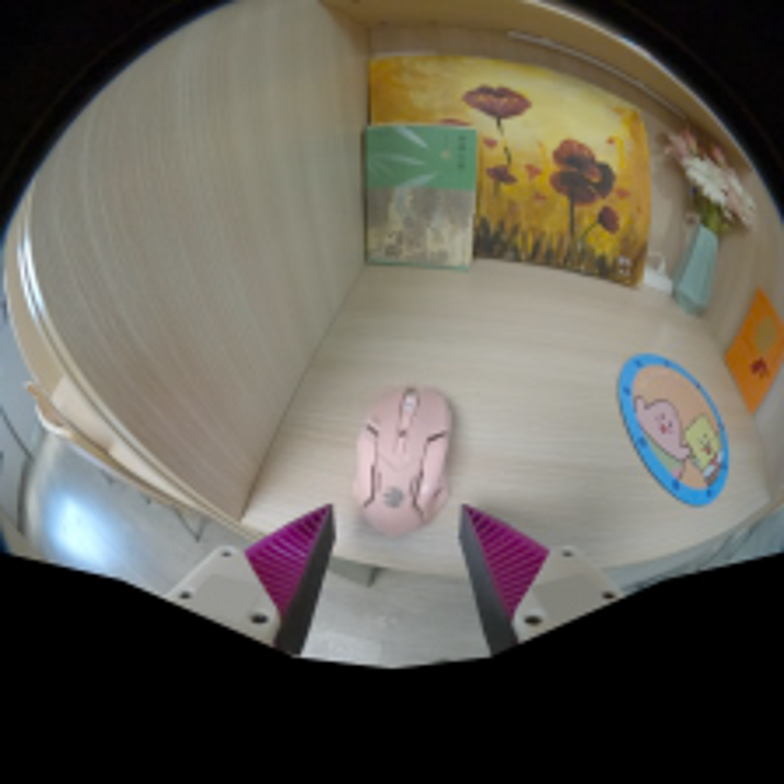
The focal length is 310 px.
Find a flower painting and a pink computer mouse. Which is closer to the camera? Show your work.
Flower painting: pixel (565, 169), depth ≈ 32.4 cm
Pink computer mouse: pixel (404, 439), depth ≈ 20.7 cm
Comparison: 20.7 < 32.4
Answer: pink computer mouse
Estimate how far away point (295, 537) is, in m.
0.115
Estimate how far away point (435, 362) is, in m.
0.308
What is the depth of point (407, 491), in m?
0.188
